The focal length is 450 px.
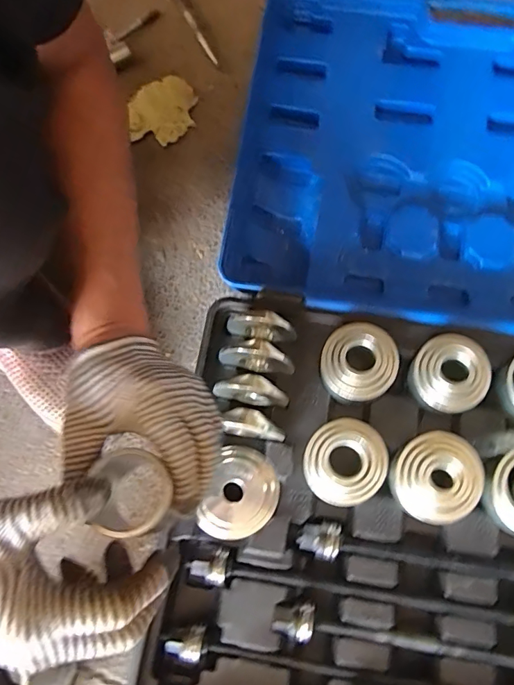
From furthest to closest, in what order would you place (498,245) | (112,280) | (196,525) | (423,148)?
(423,148)
(498,245)
(196,525)
(112,280)

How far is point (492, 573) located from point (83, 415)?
380mm

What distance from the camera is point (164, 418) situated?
31.5 centimetres

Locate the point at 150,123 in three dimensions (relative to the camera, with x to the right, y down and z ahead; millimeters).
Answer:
(-131, -275, 624)

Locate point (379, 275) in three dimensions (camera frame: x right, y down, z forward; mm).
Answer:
(144, -74, 516)

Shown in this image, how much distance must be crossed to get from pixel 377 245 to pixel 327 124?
0.170m

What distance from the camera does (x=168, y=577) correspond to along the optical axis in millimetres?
282

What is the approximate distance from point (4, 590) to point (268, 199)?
0.452m

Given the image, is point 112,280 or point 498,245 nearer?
point 112,280

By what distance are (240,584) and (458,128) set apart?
1.849 feet

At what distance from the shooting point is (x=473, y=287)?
498 millimetres

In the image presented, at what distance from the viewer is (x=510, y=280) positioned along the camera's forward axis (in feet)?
1.618

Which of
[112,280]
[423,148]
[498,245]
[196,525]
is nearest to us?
[112,280]

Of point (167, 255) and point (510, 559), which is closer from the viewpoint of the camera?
point (510, 559)

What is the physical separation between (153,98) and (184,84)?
45 millimetres

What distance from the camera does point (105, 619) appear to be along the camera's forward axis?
0.822 ft

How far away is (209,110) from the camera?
634mm

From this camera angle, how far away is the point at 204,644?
0.395m

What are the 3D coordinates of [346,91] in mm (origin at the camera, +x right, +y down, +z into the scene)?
(115, -304, 579)

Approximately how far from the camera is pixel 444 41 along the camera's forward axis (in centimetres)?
56.1

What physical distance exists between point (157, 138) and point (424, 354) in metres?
0.441

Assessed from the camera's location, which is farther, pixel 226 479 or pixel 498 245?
pixel 498 245

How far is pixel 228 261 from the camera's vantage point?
52.1cm
